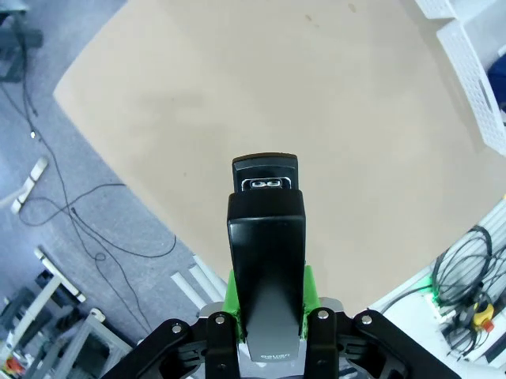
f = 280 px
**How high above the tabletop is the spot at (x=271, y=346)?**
roughly 26.0 cm

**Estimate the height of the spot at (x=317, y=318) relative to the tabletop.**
roughly 27.0 cm

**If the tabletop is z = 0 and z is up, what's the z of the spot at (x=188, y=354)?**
roughly 28.0 cm

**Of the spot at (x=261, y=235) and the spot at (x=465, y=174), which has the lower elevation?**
the spot at (x=465, y=174)

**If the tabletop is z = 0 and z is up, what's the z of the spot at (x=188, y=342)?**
roughly 27.9 cm

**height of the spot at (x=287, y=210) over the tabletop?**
roughly 25.7 cm

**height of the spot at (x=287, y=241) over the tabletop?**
roughly 26.0 cm

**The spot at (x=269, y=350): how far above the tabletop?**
roughly 25.9 cm

